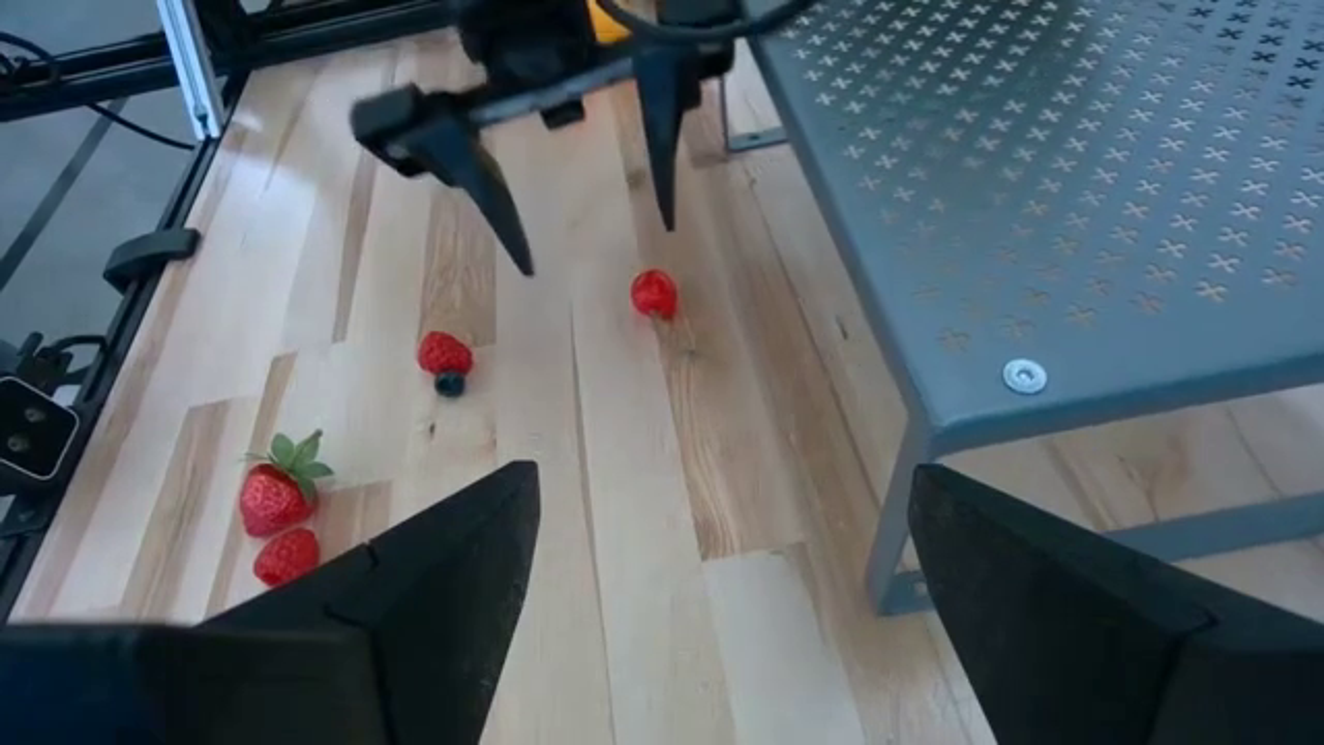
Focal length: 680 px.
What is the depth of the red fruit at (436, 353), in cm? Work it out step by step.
True size ≈ 2.6 cm
Edge pixels: (418, 353), (470, 353)
Size in pixels = 470 − 418 = 52 px
Depth = focal length × true size ÷ size in pixels = 680 × 2.6 ÷ 52 = 34.0 cm
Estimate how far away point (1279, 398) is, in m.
0.282
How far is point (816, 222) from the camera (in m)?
0.387
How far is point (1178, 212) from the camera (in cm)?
17.4
